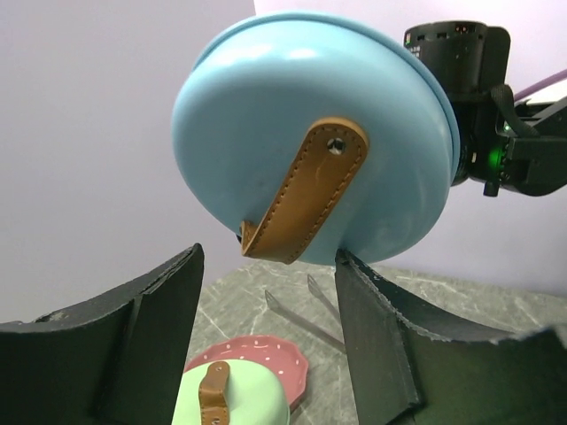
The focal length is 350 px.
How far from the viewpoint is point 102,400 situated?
70 mm

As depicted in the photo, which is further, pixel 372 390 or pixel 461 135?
pixel 461 135

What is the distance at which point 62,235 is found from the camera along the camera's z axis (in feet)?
2.079

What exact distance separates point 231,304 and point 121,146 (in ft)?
1.311

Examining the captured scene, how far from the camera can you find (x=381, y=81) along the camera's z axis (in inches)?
3.69

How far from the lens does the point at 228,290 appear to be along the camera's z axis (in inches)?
32.19

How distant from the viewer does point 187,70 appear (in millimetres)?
789

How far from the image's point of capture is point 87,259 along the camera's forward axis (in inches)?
26.27

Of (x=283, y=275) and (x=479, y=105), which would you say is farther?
(x=283, y=275)

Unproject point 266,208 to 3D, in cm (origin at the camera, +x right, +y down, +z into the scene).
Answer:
(-0.6, -0.2, 13.9)

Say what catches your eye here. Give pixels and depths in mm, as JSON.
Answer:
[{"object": "green lid", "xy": [232, 403], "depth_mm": 264}, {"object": "pink plate", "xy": [283, 359], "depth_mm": 543}]

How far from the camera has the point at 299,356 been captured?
1.717 ft

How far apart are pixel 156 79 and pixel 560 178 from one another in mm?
728

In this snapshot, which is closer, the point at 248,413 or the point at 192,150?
the point at 192,150

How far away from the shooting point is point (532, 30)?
1.833 feet

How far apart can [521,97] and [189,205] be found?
0.680 meters

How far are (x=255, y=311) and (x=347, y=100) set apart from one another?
0.665 meters

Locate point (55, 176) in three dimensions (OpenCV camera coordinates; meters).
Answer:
(-0.408, -0.068, 0.617)
